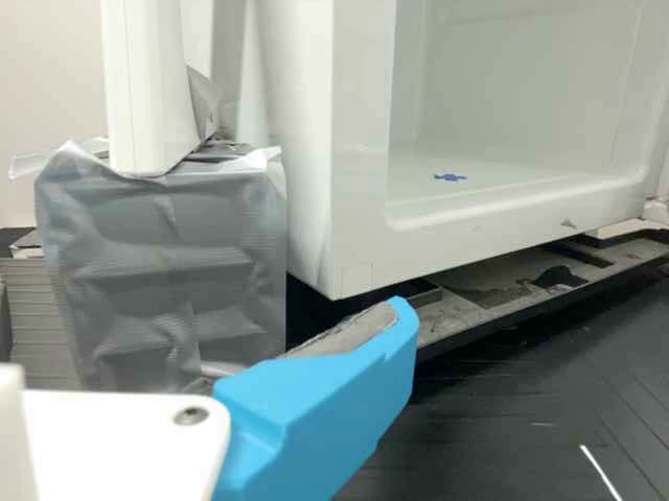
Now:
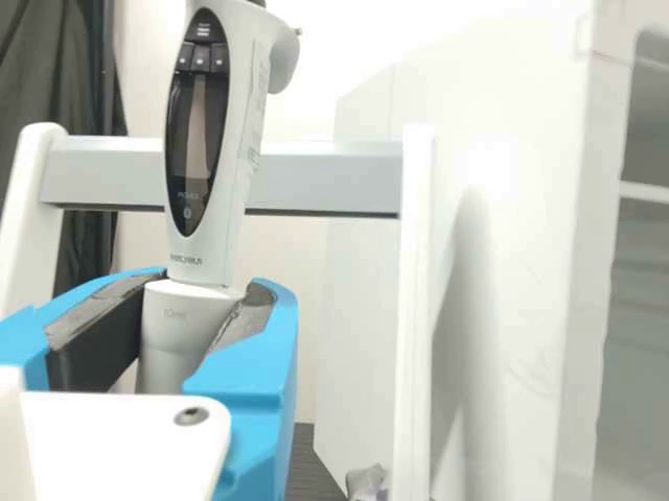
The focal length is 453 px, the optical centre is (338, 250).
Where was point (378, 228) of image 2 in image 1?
out of view
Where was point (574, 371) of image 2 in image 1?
out of view
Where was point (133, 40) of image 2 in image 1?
out of view
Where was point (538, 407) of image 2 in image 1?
out of view
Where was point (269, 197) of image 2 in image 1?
out of view
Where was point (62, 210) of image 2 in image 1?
out of view
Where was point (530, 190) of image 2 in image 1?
out of view
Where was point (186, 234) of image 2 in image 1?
moved
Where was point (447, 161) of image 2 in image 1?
out of view
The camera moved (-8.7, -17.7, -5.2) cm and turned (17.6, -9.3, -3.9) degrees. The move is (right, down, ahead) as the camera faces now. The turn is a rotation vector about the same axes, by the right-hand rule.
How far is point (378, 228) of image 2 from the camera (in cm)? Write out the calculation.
Same point in image 1: out of view, so can't triangulate
Depth by eye ~ 43.6 cm
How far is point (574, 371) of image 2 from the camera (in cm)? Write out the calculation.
Same point in image 1: out of view, so can't triangulate
Depth by eye ~ 25.3 cm
